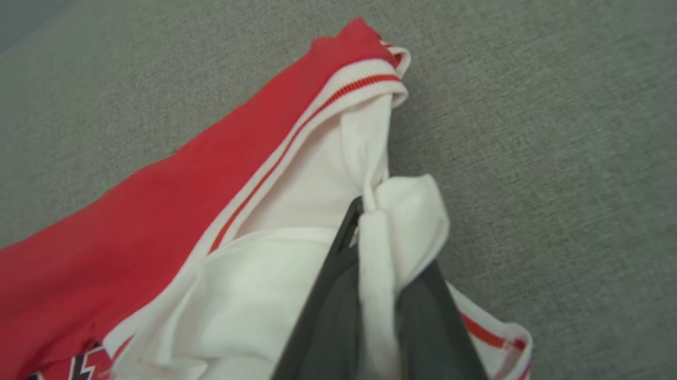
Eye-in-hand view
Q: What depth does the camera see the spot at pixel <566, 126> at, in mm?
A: Somewhere near 129 millimetres.
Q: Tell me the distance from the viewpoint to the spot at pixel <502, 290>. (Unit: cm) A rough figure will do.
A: I'd say 12 centimetres.
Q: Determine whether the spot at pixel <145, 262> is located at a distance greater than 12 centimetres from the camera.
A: Yes
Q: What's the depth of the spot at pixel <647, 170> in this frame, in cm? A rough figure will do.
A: Estimated at 12 centimetres.
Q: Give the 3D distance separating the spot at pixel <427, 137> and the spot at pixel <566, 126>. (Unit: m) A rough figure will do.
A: Straight line: 0.06 metres.
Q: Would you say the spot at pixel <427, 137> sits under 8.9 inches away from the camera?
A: Yes
